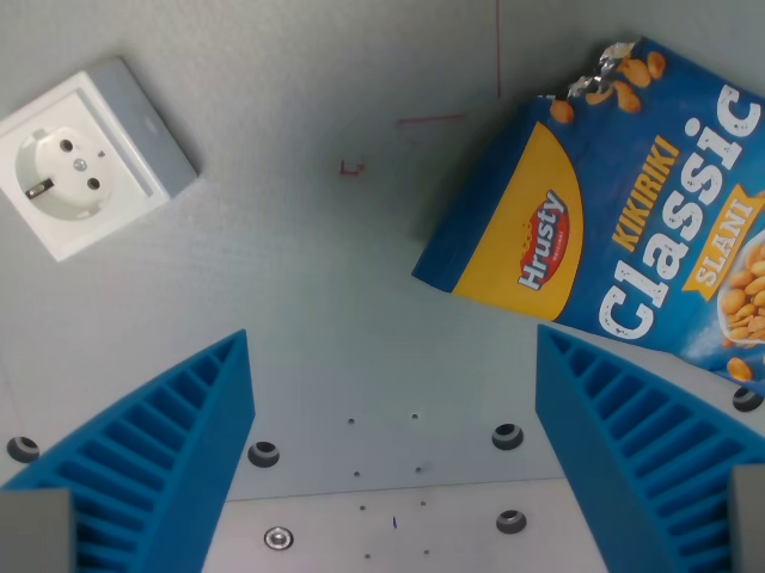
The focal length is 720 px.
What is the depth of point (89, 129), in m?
0.308
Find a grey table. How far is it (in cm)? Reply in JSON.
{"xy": [322, 297], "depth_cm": 38.9}
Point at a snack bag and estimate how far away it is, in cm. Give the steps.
Position in the image: (622, 203)
Edge pixels: (587, 331), (674, 54)
Span in the image = sqrt((674 - 587)^2 + (331 - 54)^2) = 290 px
Physical span ≈ 13.6 cm
Depth = focal length * physical span / span in the image = 720 * 13.6 / 290 = 33.8 cm
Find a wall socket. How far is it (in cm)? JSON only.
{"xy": [90, 155], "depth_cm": 31.7}
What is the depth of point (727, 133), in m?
0.326
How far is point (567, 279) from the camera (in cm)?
35.7
